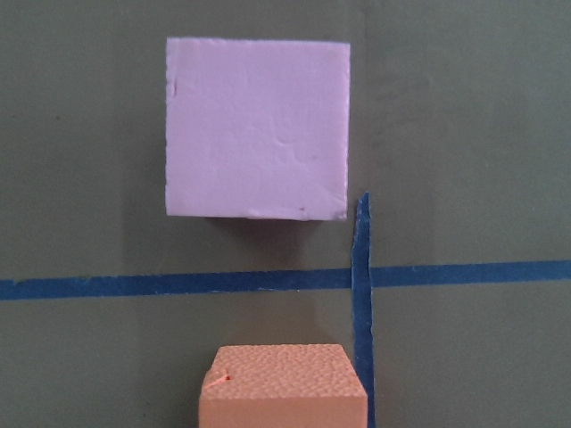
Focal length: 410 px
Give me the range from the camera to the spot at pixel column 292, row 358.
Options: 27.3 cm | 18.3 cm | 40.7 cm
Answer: 18.3 cm
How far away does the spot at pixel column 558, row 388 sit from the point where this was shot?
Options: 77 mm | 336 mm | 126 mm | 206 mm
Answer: 206 mm
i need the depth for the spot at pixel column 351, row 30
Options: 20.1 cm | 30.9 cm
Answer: 20.1 cm
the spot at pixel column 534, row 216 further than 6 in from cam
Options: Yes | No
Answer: Yes
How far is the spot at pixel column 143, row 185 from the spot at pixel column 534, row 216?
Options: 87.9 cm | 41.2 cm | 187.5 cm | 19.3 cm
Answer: 19.3 cm
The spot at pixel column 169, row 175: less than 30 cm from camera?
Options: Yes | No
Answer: Yes
